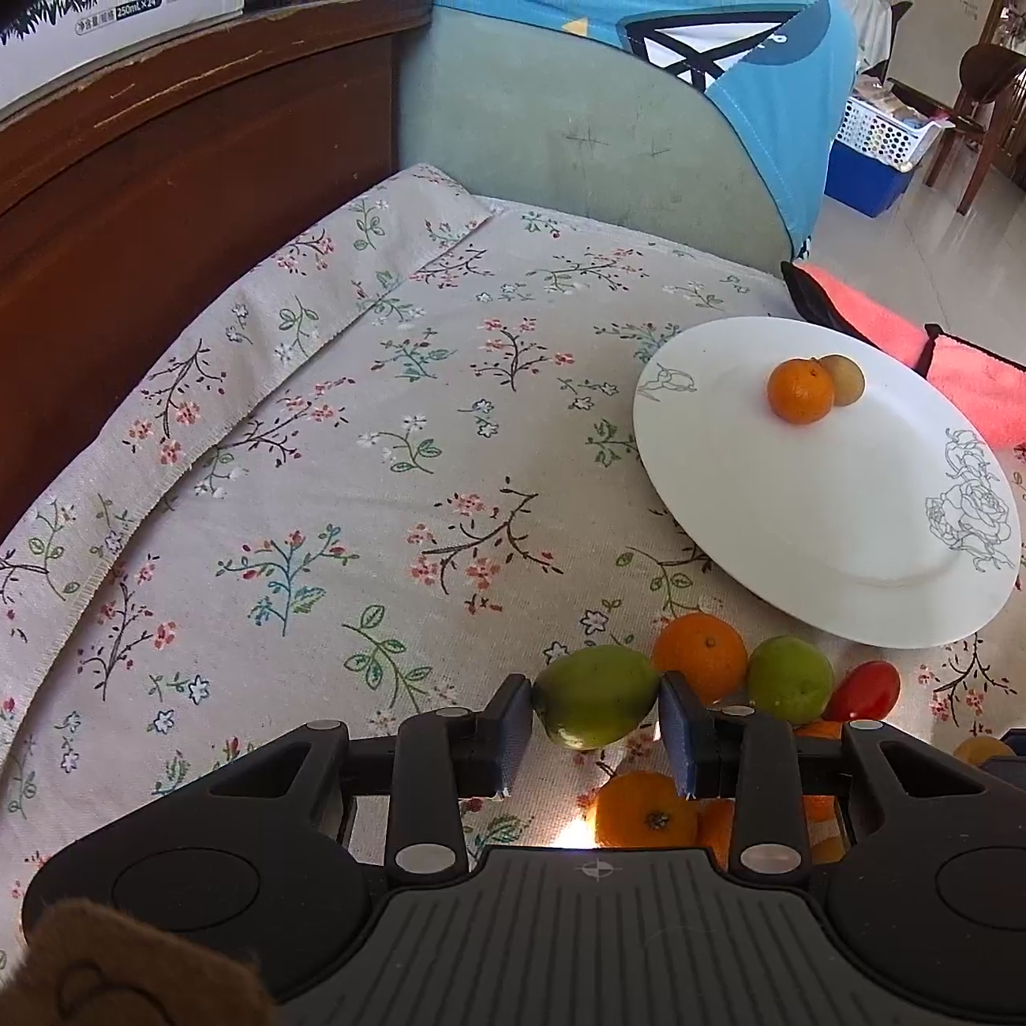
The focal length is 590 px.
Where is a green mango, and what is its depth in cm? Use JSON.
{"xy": [592, 696], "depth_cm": 14.2}
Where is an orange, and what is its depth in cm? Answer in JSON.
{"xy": [702, 646], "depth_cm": 17.8}
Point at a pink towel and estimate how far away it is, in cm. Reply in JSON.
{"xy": [1013, 404], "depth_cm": 28.6}
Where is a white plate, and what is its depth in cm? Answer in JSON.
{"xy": [873, 522], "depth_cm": 24.7}
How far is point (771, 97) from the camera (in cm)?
28.7
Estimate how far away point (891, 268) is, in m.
1.226
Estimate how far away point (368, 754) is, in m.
0.092
